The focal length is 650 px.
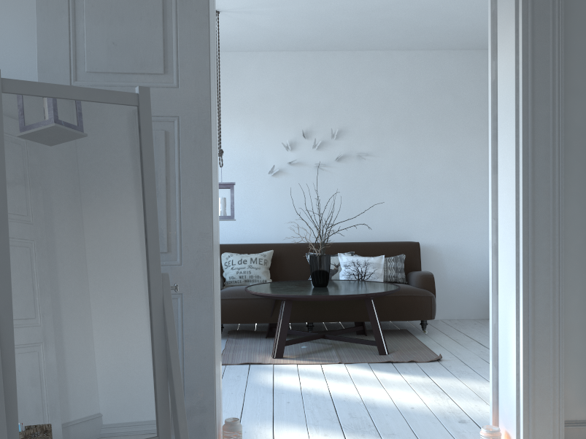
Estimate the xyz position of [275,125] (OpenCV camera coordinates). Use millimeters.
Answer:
(-182, -968, 6721)

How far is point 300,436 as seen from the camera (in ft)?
10.3

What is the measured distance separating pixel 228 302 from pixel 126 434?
3.82 meters

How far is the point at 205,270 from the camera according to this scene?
104 inches

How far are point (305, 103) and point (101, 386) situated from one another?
5.18m

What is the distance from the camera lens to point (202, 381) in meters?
2.63

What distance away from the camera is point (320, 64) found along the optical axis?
674 centimetres

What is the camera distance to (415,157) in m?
6.77

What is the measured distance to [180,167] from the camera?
2622mm

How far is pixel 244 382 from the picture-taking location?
13.8 feet

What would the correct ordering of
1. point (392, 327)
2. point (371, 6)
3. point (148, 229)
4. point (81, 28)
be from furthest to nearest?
1. point (392, 327)
2. point (371, 6)
3. point (81, 28)
4. point (148, 229)

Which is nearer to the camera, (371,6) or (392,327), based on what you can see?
(371,6)

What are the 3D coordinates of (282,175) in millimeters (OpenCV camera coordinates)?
(-114, -456, 6722)

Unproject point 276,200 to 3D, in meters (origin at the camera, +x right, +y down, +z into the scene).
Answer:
(-0.17, -0.20, 6.72)

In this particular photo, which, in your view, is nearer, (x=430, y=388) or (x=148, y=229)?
(x=148, y=229)

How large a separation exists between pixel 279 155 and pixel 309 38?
3.96ft

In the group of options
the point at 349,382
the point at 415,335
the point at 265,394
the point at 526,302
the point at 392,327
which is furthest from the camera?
the point at 392,327

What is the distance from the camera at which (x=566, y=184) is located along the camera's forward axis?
278cm

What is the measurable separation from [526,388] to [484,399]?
3.67 ft

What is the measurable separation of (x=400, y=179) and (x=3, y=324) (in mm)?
5418

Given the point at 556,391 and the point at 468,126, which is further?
the point at 468,126

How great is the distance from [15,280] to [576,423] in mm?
2336

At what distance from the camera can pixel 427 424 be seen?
10.9ft
